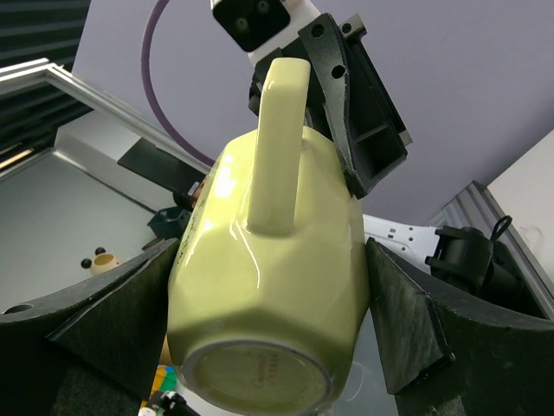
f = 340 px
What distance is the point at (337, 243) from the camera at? about 117 millimeters
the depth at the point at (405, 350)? about 99 millimeters
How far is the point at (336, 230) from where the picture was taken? about 121 millimeters
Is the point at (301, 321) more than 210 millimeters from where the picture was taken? no
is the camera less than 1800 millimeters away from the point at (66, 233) no
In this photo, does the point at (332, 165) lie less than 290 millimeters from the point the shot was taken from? yes
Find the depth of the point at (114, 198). about 2990 millimeters
